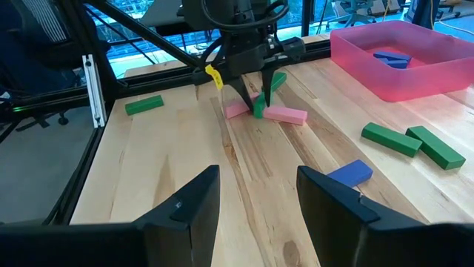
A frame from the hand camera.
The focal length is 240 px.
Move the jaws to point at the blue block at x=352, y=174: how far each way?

right by 0.127 m; down by 0.097 m

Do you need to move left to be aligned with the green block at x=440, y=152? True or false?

false

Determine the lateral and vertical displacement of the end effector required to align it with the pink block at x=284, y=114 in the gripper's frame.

right by 0.061 m; down by 0.060 m

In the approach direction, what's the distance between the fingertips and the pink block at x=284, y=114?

around 0.305 m

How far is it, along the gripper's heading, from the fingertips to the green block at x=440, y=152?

around 0.189 m

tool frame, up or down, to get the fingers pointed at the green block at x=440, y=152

down

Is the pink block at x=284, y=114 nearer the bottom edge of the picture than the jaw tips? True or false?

false

